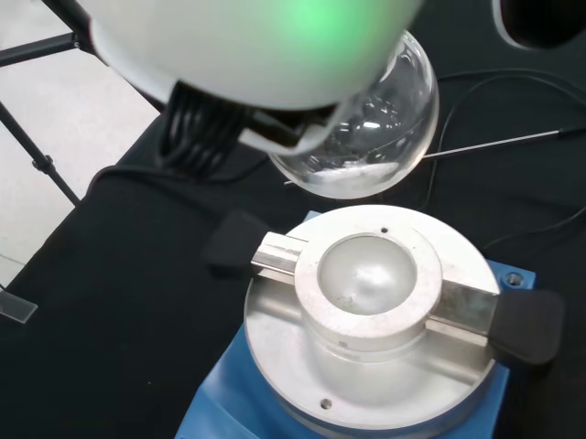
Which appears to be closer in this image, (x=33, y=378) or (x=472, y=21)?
(x=33, y=378)

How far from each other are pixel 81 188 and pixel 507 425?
4.908 feet

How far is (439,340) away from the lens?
293 millimetres

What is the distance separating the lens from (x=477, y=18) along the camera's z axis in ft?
2.097

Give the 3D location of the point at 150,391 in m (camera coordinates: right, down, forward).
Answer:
(-0.103, 0.123, 0.404)

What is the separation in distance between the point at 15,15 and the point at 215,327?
7.662ft

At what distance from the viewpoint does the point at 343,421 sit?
0.276 metres

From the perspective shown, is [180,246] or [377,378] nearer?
[377,378]

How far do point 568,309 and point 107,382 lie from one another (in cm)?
33.4

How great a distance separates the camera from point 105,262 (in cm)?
48.9

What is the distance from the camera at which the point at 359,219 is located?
32.8cm

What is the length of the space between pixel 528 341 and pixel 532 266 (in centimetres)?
17.8

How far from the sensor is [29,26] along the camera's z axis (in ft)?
7.244

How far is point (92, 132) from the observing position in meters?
1.797

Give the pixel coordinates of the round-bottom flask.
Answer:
(366, 127)

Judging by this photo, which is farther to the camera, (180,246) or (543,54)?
(543,54)

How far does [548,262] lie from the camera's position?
1.385 ft

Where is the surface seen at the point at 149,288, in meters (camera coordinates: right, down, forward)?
(-0.120, 0.057, 0.463)
